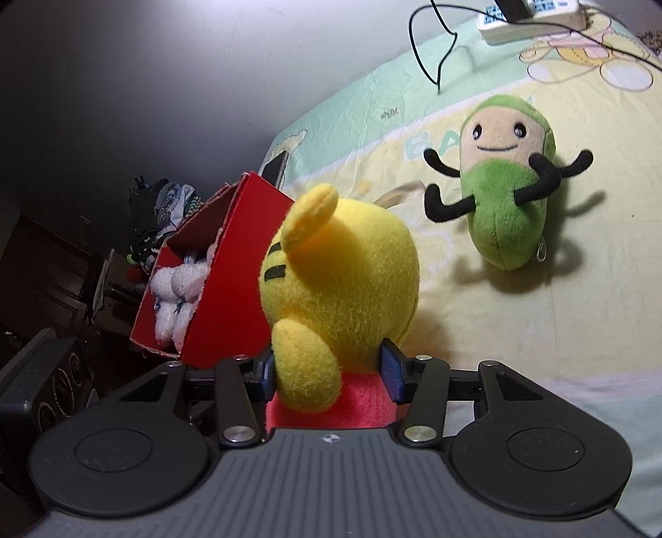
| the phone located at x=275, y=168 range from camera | 585 millimeters |
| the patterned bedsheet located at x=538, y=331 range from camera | 166 millimeters |
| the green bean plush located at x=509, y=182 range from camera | 164 millimeters |
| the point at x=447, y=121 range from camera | 313 millimeters |
